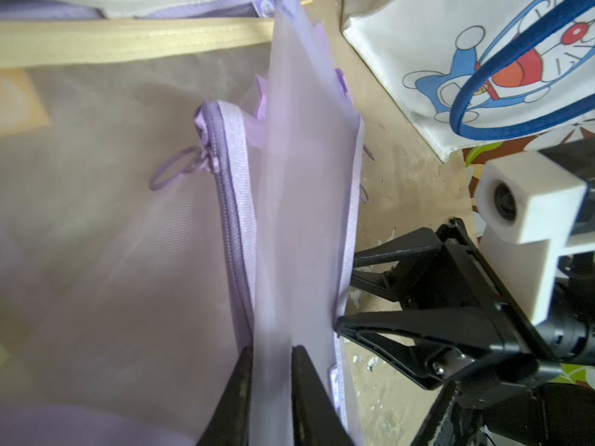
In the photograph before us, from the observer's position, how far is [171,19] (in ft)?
0.365

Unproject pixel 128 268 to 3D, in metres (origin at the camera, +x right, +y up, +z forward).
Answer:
(-0.070, -0.017, 0.096)

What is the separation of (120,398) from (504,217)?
0.188m

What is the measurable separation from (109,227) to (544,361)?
0.212 m

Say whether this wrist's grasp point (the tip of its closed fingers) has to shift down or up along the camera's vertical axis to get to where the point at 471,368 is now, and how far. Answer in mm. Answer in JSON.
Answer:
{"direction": "down", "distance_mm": 28}

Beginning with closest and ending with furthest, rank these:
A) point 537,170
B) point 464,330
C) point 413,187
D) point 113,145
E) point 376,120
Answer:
point 113,145 → point 537,170 → point 464,330 → point 376,120 → point 413,187

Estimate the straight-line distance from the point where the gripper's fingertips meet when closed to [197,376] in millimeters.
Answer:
44

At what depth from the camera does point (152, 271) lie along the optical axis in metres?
0.102

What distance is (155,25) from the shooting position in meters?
0.099

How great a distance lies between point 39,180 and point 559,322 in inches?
10.65

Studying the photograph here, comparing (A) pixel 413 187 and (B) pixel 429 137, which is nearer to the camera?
(A) pixel 413 187

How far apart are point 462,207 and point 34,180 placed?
612 millimetres

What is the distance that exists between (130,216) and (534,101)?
44.2 centimetres

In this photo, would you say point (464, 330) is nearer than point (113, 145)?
No

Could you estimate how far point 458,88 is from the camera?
312 mm

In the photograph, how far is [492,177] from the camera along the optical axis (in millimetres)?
136

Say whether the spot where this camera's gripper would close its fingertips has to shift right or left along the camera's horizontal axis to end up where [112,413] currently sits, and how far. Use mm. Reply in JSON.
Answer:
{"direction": "left", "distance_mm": 60}

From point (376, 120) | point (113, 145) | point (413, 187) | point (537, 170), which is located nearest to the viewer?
point (113, 145)

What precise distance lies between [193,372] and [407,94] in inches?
14.33

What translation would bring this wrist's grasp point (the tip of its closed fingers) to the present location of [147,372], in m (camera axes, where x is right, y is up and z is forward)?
(-0.052, -0.008, 0.002)

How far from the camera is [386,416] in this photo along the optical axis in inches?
9.17

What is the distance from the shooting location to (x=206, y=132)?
8.7 cm

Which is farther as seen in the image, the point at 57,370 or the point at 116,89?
the point at 116,89

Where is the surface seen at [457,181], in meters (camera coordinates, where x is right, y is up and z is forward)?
(0.310, 0.077, 0.525)

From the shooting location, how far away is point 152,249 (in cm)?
10.3

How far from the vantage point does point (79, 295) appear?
0.084 metres

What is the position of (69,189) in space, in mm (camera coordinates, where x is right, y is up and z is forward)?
(-84, 12, 84)
